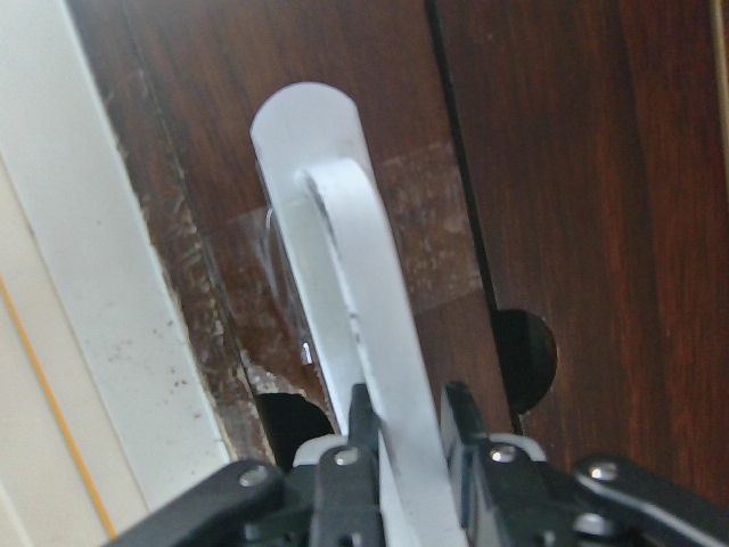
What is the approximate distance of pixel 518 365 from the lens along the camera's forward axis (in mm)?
179

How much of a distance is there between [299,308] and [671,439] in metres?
0.153

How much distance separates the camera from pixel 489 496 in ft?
0.317

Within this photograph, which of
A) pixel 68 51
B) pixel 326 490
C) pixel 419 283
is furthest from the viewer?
pixel 419 283

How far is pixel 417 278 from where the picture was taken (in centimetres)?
16.2

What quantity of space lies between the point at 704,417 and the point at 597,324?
6.5 centimetres

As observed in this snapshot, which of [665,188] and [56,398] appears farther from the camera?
[665,188]

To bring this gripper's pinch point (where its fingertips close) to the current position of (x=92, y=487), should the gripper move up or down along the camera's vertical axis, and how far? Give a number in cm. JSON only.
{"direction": "down", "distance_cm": 2.3}

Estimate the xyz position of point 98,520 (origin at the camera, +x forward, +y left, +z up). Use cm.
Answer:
(15.5, 8.0, -7.2)

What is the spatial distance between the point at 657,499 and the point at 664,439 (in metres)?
0.124

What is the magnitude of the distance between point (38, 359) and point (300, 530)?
10.2 centimetres

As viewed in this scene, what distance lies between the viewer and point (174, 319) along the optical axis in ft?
0.493

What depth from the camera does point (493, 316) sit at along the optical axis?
0.172 m

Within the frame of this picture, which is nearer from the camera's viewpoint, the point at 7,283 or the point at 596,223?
the point at 7,283

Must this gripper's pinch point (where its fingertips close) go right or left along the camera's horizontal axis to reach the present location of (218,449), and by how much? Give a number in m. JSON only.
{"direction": "left", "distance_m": 0.058}

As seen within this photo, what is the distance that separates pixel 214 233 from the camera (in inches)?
5.63

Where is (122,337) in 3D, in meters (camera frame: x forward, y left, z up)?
(0.147, 0.069, -0.018)

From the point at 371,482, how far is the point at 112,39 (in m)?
0.119

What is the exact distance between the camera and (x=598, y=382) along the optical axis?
0.617ft

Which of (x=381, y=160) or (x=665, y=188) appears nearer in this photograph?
(x=381, y=160)

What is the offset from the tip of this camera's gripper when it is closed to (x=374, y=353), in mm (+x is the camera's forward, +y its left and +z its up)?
(-35, 11, 19)

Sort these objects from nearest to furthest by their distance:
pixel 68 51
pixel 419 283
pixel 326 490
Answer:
pixel 326 490, pixel 68 51, pixel 419 283

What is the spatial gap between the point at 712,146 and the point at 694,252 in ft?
0.121

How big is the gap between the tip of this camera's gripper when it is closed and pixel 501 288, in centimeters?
4.6

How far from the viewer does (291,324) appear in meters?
0.151

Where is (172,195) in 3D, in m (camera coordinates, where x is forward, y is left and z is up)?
(0.139, 0.052, 0.020)

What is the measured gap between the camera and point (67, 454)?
149mm
